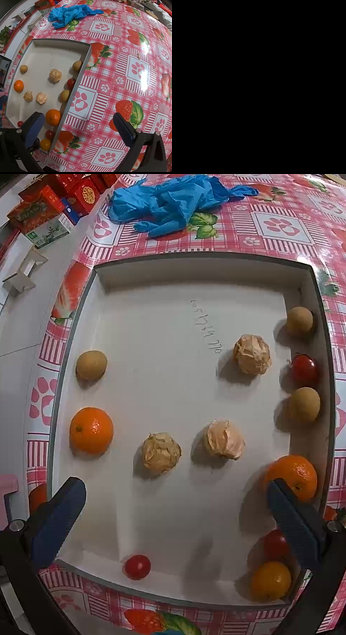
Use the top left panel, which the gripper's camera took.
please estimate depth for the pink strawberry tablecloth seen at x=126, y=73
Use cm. approx. 18.4cm
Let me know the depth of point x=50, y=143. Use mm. approx. 153mm
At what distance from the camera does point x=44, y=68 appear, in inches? approx. 8.2in
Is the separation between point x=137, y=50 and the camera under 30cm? yes
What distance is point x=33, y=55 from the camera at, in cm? approx. 22.5cm
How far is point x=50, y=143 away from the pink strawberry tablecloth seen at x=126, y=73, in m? approx. 0.260m
